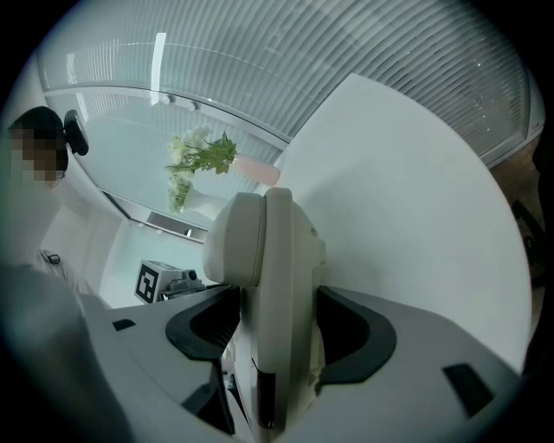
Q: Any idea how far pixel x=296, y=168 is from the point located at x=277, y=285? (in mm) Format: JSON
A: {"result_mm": 252}
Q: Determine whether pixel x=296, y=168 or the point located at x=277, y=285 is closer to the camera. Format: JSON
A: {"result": "point located at x=277, y=285"}
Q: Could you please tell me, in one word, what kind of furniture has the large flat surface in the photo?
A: Table
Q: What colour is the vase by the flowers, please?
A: The vase is pink.
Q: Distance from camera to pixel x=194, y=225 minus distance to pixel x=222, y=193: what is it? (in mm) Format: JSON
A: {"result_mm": 448}
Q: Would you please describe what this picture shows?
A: A wide-angle view shows a gripper with black pads at a rounded white object beside a white table, with flowers, ribbed glass panels and a person in the background.
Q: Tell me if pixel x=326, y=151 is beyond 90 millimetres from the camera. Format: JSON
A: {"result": true}
